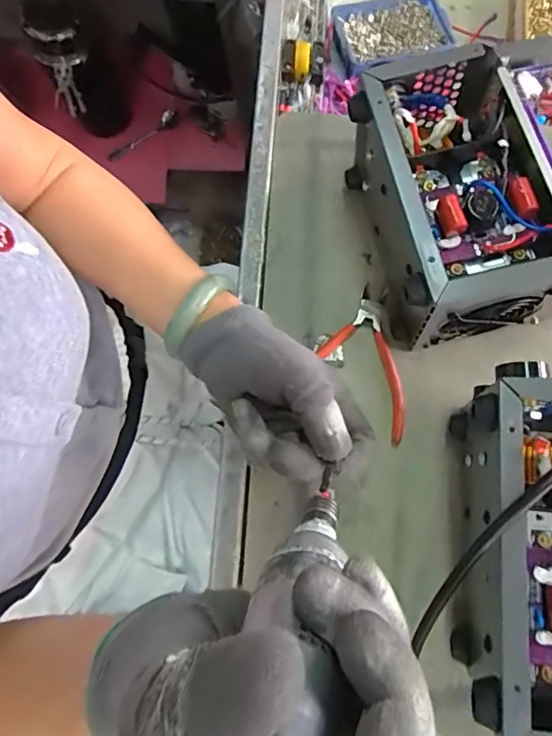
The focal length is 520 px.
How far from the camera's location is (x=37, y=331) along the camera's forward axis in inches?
10.84

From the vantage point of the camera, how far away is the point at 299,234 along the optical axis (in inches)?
20.83

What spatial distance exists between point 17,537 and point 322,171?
0.425 m

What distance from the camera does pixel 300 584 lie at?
196mm

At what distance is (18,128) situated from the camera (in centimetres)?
36.9

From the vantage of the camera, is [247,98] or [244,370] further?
[247,98]

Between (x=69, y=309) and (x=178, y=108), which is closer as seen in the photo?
(x=69, y=309)

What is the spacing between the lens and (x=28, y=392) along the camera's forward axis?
0.273m

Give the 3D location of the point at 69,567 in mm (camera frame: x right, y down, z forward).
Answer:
(-173, 167, 513)

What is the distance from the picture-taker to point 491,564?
341 mm

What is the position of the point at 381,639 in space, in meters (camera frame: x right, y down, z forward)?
(0.035, 0.084, 0.174)

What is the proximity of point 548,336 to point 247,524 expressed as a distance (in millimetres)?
332

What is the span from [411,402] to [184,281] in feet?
0.774

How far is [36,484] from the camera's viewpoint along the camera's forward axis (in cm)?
28.9

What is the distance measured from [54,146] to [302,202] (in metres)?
0.239

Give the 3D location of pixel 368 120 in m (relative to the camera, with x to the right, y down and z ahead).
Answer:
(0.076, -0.204, 0.392)

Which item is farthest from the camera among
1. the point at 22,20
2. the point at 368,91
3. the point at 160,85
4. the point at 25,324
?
the point at 160,85

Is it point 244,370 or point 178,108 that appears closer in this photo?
point 244,370

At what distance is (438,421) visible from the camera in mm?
474

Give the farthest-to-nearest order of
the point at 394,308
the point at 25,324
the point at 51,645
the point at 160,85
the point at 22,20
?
the point at 160,85 → the point at 22,20 → the point at 394,308 → the point at 51,645 → the point at 25,324

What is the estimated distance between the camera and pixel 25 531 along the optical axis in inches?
11.41

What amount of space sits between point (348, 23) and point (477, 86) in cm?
33.2

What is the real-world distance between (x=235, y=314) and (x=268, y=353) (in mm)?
40
